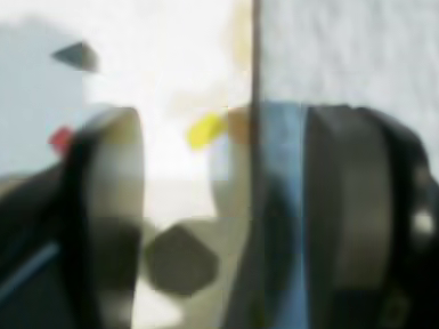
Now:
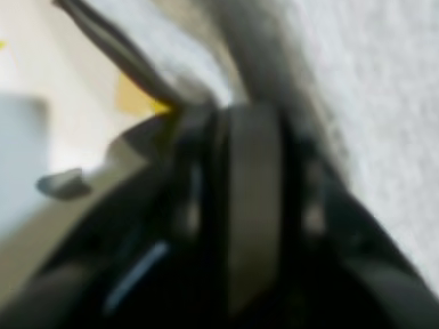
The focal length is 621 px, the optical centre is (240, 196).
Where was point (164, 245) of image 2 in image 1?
on the gripper
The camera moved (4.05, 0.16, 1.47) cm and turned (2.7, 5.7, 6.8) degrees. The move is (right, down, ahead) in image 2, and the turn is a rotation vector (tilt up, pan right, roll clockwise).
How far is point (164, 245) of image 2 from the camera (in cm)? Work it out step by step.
Match in image 1: it moves with the camera, so can't triangulate
Depth by eye ≈ 9.0 cm
